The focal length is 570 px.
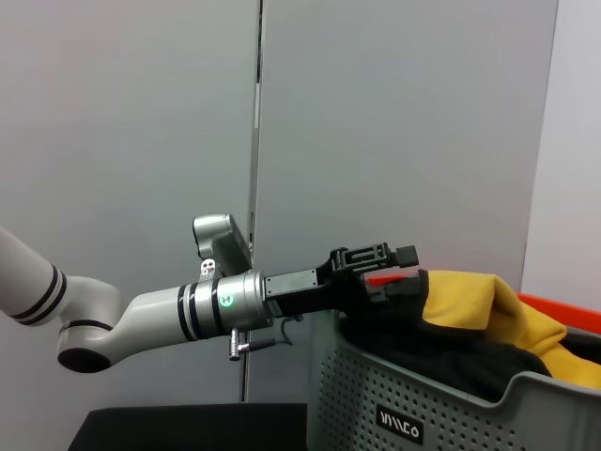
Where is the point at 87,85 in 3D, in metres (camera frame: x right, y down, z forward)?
(-0.257, -0.166, 0.672)

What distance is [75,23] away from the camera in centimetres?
65.8

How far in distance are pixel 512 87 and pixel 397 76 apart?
17.8 cm

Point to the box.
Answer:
(452, 404)

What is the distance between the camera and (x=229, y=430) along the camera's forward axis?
703 mm

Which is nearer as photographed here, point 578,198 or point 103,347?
point 103,347

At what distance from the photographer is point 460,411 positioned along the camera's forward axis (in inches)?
18.41

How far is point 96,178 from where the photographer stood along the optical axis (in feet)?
2.267

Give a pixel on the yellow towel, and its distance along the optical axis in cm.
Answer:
(470, 302), 52.3 cm

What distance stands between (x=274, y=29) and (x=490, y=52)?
0.308 m

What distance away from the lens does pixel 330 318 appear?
597mm

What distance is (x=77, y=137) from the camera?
68.0 cm

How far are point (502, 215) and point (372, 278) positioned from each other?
0.747 feet

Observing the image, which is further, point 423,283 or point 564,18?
point 564,18

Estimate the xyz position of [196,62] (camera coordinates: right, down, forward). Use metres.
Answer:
(-0.134, -0.200, 0.694)

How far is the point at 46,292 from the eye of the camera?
1.579 ft

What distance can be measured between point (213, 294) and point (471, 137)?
0.480 m

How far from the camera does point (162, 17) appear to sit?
67.6 cm
